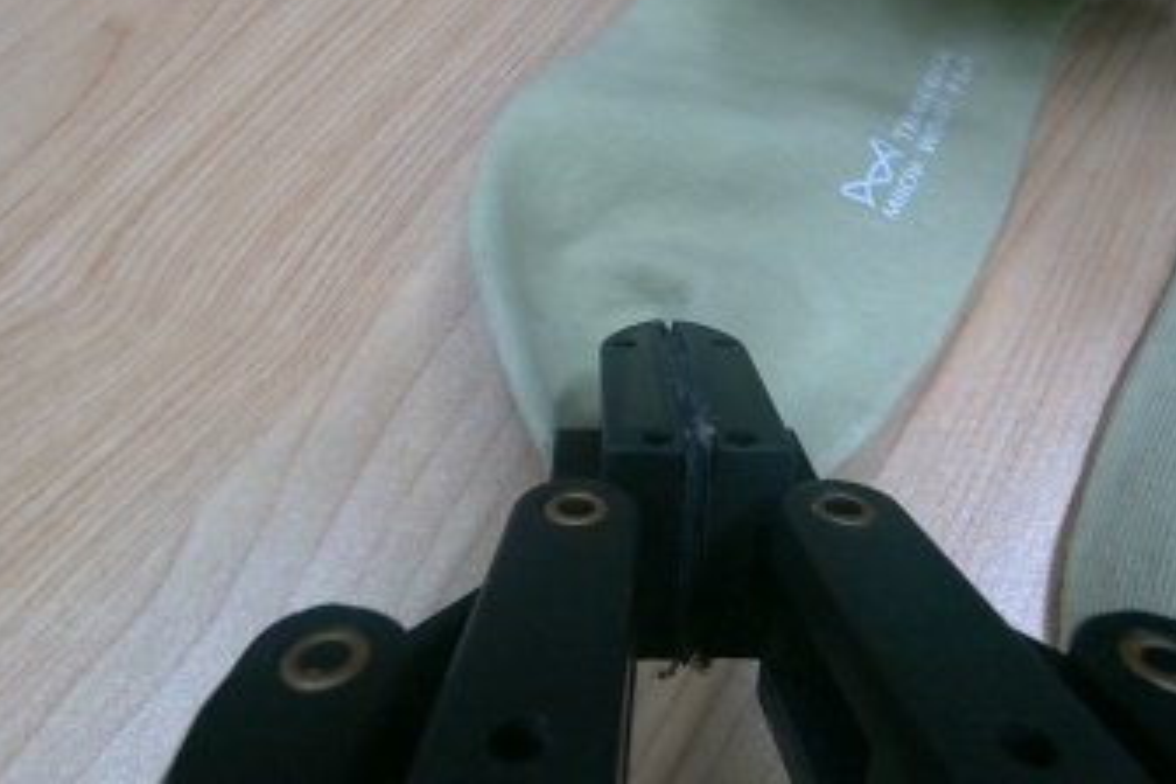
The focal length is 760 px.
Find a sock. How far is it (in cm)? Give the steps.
Location: (750, 166)
Edge pixels: (484, 172), (1004, 218)
Size in pixels = √((1004 - 484)² + (218 - 172)²) = 522 px
Physical size ≈ 8.3 cm
Depth = focal length × physical size / size in pixels = 760 × 8.3 / 522 = 12.1 cm
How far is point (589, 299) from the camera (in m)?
0.11
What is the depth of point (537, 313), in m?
0.11
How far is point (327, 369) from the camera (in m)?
0.12
